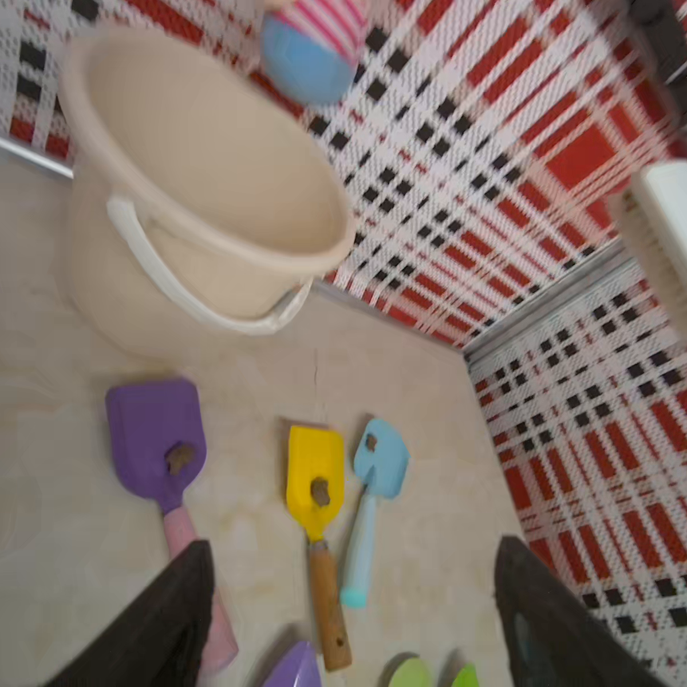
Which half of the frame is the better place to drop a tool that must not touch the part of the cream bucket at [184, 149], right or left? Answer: Right.
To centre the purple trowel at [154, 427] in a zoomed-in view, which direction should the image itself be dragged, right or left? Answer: Right.
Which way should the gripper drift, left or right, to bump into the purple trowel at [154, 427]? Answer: Left.
